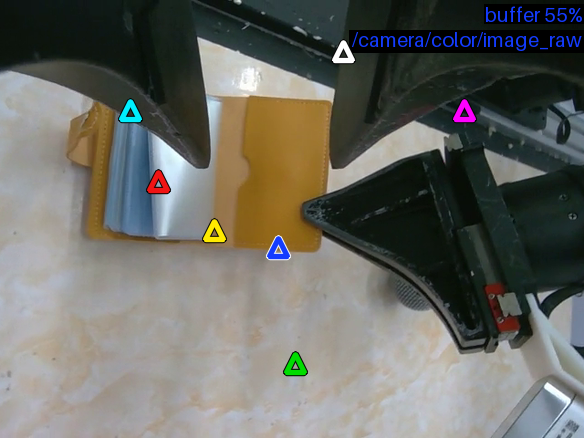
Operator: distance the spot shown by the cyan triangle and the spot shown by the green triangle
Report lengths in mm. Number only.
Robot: 274
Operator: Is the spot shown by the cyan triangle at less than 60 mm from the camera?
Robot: No.
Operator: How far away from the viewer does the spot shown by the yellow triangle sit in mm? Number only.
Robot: 251
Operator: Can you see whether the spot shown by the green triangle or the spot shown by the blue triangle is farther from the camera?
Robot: spot shown by the green triangle
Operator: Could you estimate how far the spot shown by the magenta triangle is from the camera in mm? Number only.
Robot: 470
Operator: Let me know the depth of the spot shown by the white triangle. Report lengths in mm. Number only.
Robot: 118
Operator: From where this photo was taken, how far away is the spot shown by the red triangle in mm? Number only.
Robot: 228
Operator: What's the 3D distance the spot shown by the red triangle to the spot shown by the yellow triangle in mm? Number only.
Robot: 48
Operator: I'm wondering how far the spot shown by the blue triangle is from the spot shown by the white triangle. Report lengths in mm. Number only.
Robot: 152
